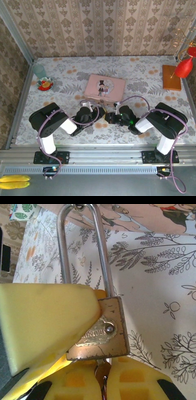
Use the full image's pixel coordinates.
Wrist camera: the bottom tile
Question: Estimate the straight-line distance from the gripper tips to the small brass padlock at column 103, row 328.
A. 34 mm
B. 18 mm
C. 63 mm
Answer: A.

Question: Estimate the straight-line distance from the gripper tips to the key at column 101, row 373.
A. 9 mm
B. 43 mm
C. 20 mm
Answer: C.

